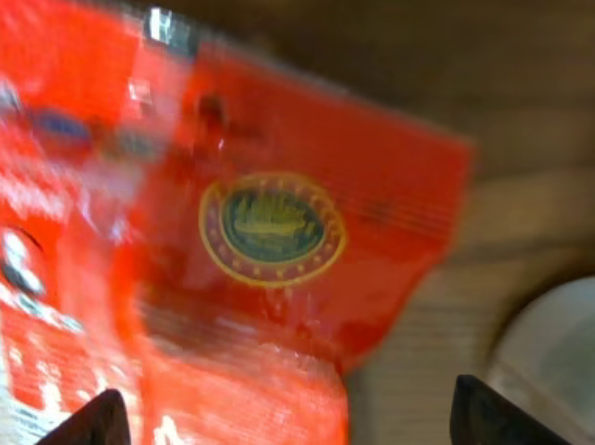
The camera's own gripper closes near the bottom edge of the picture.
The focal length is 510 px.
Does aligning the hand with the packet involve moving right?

No.

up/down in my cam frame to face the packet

Up.

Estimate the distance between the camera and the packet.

Approximately 113 millimeters.

